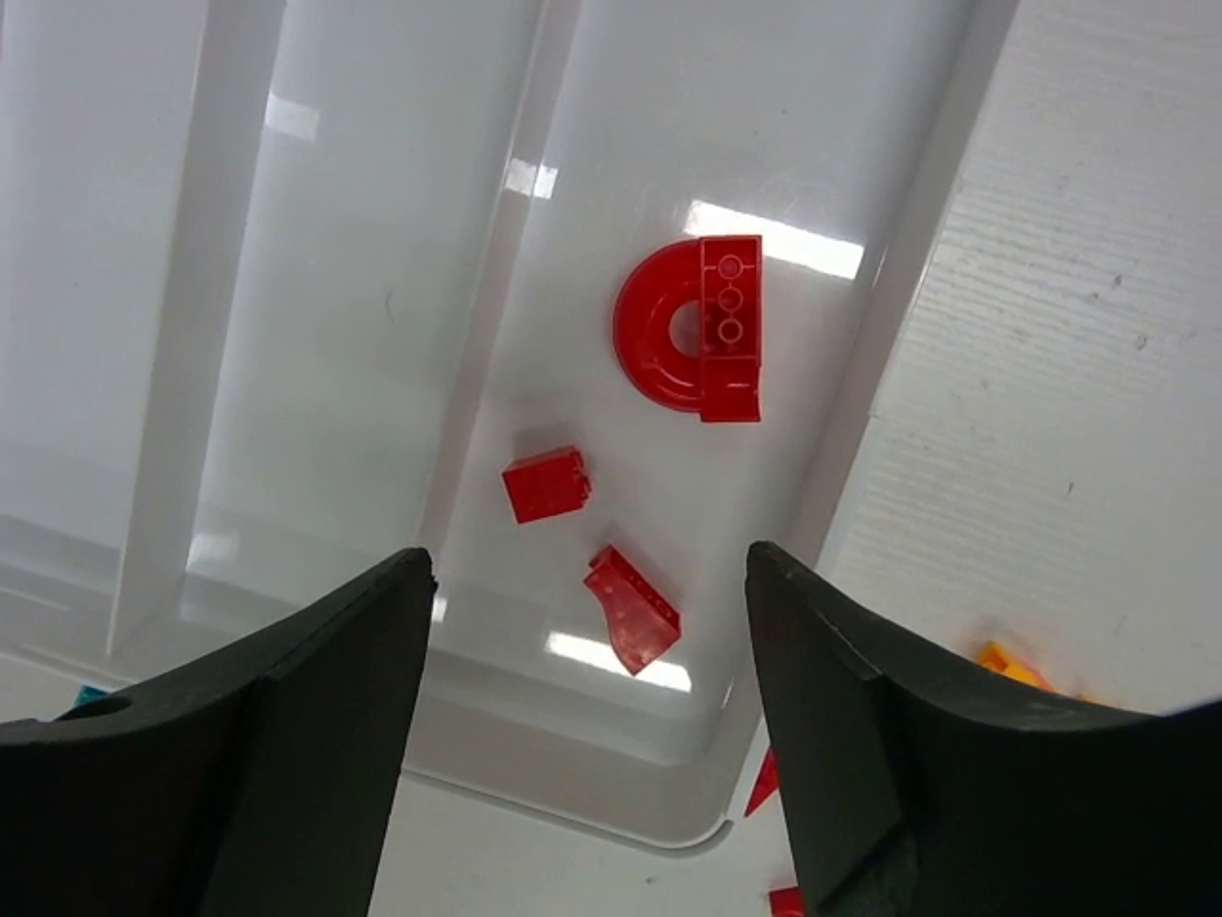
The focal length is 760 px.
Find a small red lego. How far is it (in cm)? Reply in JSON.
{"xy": [548, 486], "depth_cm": 21.5}
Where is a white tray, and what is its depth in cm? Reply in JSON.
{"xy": [422, 249], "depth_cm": 21.6}
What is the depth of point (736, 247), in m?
0.194
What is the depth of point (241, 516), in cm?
23.8
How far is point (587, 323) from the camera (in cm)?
21.7
